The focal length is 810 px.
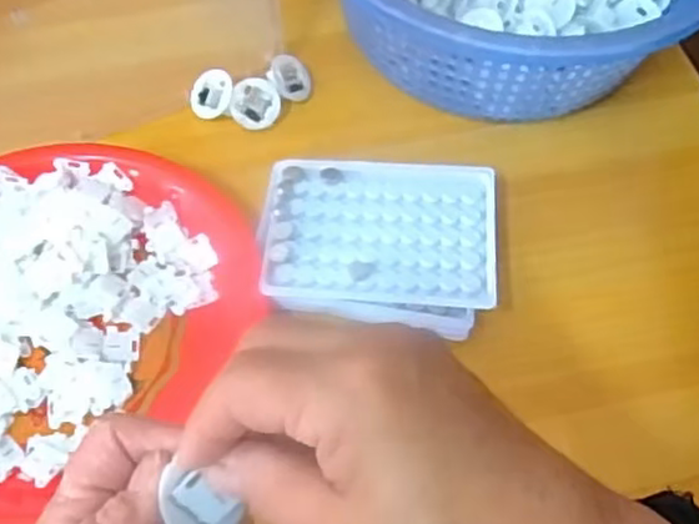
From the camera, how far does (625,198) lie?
1.681 ft

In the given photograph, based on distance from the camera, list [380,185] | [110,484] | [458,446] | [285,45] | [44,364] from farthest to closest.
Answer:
[285,45] → [380,185] → [44,364] → [110,484] → [458,446]

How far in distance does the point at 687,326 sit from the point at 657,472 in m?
0.087

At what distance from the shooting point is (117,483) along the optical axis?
0.892ft

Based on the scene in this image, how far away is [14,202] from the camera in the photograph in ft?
1.551

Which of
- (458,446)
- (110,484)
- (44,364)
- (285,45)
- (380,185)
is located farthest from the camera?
(285,45)

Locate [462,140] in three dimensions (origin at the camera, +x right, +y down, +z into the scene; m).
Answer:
(0.074, -0.080, 0.533)

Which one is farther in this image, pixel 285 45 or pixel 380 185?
pixel 285 45

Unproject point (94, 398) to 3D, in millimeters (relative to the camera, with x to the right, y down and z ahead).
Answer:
(-136, 73, 427)

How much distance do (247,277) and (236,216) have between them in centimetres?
4.2

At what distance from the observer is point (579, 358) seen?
18.02 inches

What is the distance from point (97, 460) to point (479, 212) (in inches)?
10.76

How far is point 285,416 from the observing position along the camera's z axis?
0.733 feet

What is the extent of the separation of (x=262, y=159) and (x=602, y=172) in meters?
0.218

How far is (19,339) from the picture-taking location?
1.438 ft

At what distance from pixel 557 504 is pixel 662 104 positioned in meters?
0.403

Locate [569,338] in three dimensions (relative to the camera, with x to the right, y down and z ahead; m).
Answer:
(0.126, 0.044, 0.464)

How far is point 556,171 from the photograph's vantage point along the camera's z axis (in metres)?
0.520

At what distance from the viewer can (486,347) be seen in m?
0.463

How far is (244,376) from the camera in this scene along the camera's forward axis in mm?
233

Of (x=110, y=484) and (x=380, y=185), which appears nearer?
(x=110, y=484)

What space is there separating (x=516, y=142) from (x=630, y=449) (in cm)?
20.6

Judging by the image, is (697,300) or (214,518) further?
(697,300)
